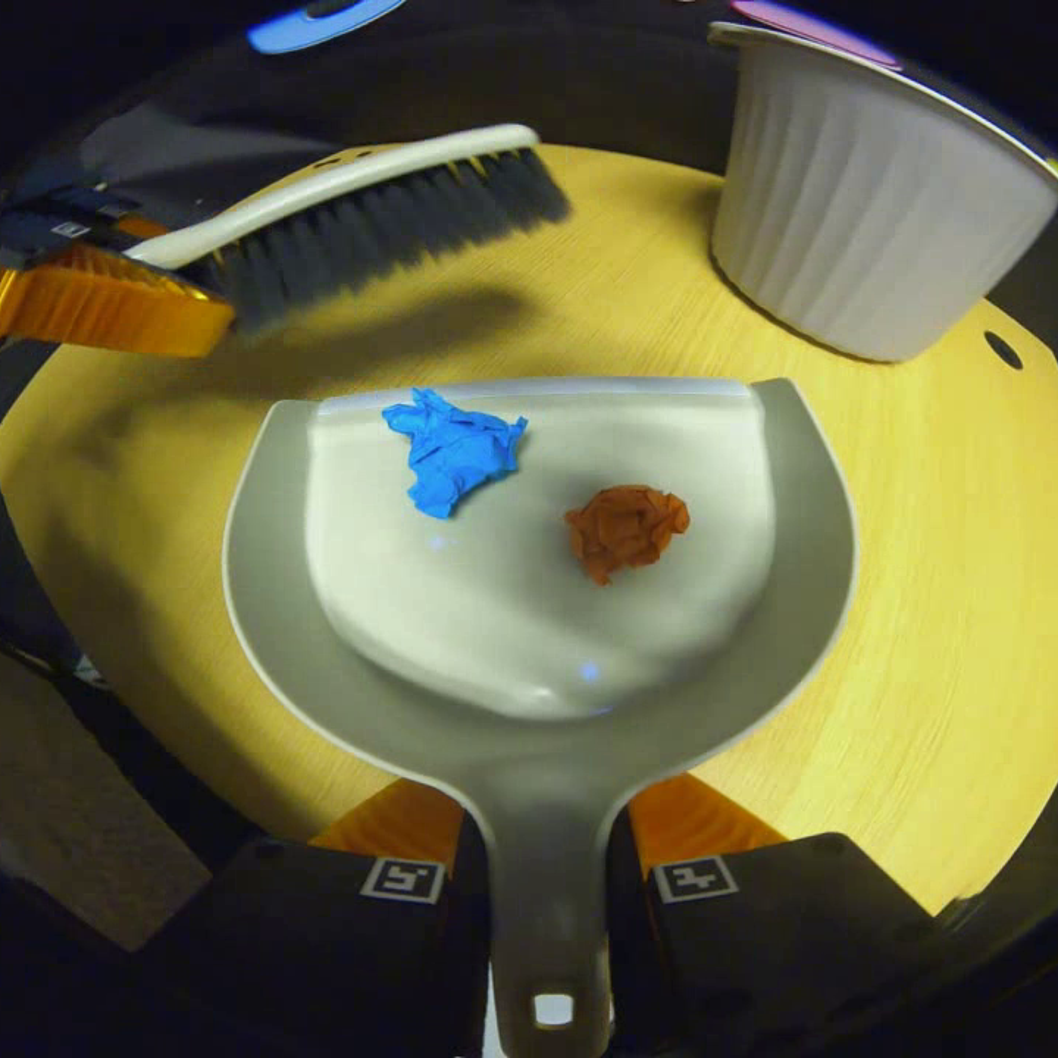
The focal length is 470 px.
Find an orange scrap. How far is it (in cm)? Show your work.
Location: (631, 519)
Edges: (575, 550), (682, 501)
Span in the image = √((682 − 575)² + (550 − 501)²) = 118 px
Actual span ≈ 4.4 cm
Distance = focal length × actual span ÷ span in the image = 470 × 4.4 ÷ 118 = 17.5 cm
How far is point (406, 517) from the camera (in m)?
0.176
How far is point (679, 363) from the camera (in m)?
0.243
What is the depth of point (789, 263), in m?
0.196
